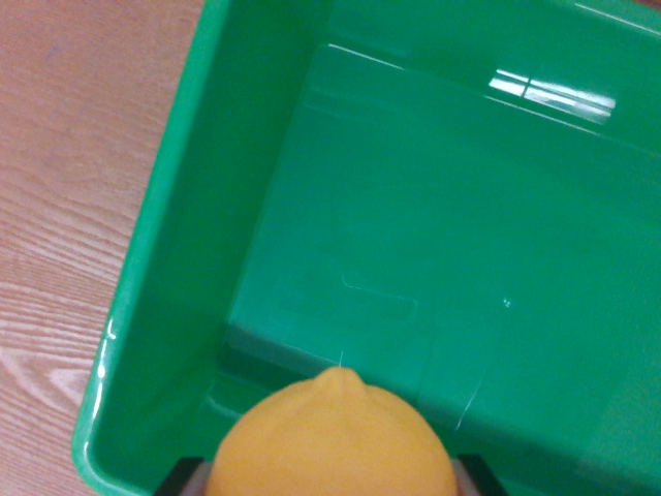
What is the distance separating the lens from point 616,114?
378 mm

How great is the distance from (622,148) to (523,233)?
0.259 feet

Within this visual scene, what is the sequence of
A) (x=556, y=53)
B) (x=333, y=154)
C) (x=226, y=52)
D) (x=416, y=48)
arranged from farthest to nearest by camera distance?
(x=333, y=154) > (x=416, y=48) > (x=556, y=53) > (x=226, y=52)

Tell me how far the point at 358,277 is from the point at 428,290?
4.7cm

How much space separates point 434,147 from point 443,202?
36 millimetres

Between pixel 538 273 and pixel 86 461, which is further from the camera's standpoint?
pixel 538 273

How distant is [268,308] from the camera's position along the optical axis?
426 mm

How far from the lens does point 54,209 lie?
44.0 cm

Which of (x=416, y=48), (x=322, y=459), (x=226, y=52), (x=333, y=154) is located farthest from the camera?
(x=333, y=154)

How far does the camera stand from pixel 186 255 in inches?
13.13

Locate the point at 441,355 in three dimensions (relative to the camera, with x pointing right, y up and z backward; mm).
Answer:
(71, -67, -420)

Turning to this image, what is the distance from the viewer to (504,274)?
1.349ft

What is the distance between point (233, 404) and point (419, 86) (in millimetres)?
238

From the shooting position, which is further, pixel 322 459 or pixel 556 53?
pixel 556 53

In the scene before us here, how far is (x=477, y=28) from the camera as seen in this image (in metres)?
0.330

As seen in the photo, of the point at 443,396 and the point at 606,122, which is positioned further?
the point at 443,396

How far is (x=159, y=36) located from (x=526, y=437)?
1.179 ft

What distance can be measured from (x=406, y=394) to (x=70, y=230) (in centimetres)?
25.6

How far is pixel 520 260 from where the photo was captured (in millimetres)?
409

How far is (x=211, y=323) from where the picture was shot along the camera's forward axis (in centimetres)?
40.9

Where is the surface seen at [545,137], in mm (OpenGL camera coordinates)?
(133, 74, -401)

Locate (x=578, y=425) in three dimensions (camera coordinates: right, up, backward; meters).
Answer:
(0.160, -0.111, -0.416)

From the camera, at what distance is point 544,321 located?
0.412m
